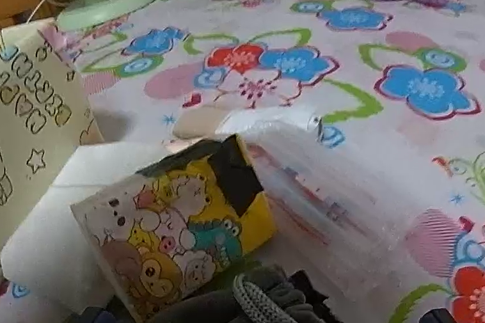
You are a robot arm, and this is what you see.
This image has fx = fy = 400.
<question>how far is it the thing at [45, 231] to the cartoon-print pack at [179, 226]
No need to be exact. Spell it out.</question>
<answer>three inches</answer>
<question>Tell me how wide the cartoon-print pack at [179, 226] is. No need to be exact. Spell it out.</question>
<answer>two inches</answer>
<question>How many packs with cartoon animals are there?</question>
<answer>There is one pack with cartoon animals.</answer>
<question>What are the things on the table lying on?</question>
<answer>A flowery tablecloth.</answer>
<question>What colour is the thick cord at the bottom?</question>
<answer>Grey.</answer>
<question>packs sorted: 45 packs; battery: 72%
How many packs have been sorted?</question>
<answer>45 packs.</answer>
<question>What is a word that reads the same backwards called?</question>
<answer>It is called a palindrome.</answer>
